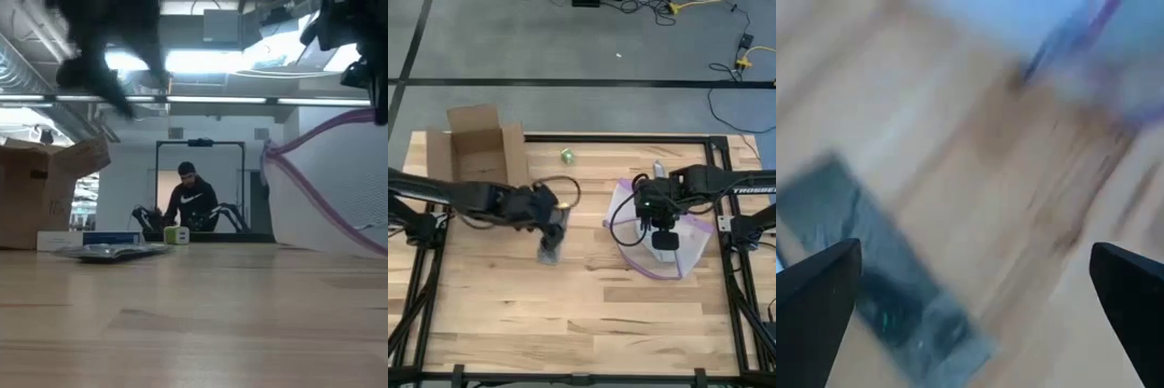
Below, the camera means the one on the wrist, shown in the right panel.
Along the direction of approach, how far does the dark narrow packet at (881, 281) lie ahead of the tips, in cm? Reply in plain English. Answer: The remaining forward travel before the fingers are even with the dark narrow packet at (881, 281) is 13.4cm.
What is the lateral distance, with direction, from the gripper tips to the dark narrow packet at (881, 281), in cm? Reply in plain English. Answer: The lateral move that lines the hand up with the dark narrow packet at (881, 281) is 5.3cm to the left.
